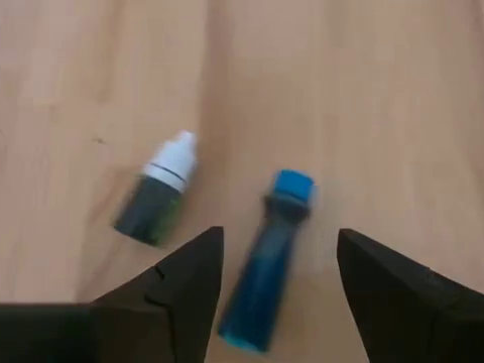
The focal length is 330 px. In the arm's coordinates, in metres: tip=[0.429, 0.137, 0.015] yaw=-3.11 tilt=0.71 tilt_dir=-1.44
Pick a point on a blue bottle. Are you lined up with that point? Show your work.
Blue bottle: pixel (269, 264)
Going straight down, the gripper lands at: (288, 243)
Error right in the image: about -0.007 m
Error up in the image: about -0.007 m
Image right, in the arm's axes = (cos(yaw), sin(yaw)) = (cos(-3.11), sin(-3.11)) = (-1.000, -0.032)
Image up, in the arm's axes = (-sin(yaw), cos(yaw)) = (0.032, -1.000)
Move = error right * image right + error up * image up = -0.007 * (-1.000, -0.032) + (-0.007) * (0.032, -1.000) = (0.007, 0.007) m
Target = tip + move = (0.429, 0.137) + (0.007, 0.007) = (0.436, 0.144) m
Distance to move = sqrt(0.007^2 + 0.007^2) = 0.010 m
Lined up (within 0.02 m)? 0.010 < 0.02, so yes
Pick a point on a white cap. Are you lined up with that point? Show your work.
White cap: pixel (174, 157)
Going straight down, the gripper lands at: (288, 243)
Error right in the image: about -0.044 m
Error up in the image: about 0.034 m
Image right, in the arm's axes = (cos(yaw), sin(yaw)) = (cos(-3.11), sin(-3.11)) = (-1.000, -0.032)
Image up, in the arm's axes = (-sin(yaw), cos(yaw)) = (0.032, -1.000)
Move = error right * image right + error up * image up = -0.044 * (-1.000, -0.032) + 0.034 * (0.032, -1.000) = (0.045, -0.033) m
Target = tip + move = (0.429, 0.137) + (0.045, -0.033) = (0.474, 0.104) m
Distance to move = sqrt(0.045^2 + (-0.033)^2) = 0.056 m
Lined up (within 0.02 m)? 0.056 >= 0.02, so no
